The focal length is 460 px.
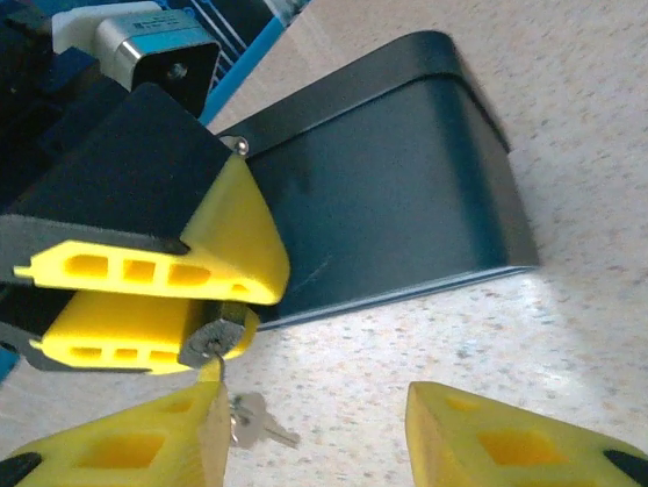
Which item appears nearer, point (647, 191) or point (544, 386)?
point (544, 386)

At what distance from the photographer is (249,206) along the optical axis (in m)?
0.123

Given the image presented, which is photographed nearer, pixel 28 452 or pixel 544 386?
pixel 28 452

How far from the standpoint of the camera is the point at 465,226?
0.128 metres

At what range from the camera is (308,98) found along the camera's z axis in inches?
6.21

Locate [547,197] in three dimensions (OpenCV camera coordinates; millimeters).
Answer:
(122, -26, 251)

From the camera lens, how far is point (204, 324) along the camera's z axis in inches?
5.54

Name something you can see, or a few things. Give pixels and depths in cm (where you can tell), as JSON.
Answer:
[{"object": "dark blue box", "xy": [389, 209], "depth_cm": 13.6}, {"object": "small key", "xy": [257, 425]}, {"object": "speckled table", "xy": [588, 337], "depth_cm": 20.0}]

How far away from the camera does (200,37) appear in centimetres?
18.1

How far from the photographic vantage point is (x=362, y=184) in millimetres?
142

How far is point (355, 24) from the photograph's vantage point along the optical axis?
520 millimetres

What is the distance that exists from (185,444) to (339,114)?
11.3 centimetres

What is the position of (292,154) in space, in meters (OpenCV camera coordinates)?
(-0.011, -0.031, 0.158)

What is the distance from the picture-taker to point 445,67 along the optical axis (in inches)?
5.45

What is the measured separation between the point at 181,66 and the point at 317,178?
3.02 inches

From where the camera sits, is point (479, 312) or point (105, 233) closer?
point (105, 233)

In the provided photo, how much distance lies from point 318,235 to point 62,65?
0.088 m

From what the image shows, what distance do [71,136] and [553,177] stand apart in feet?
0.790
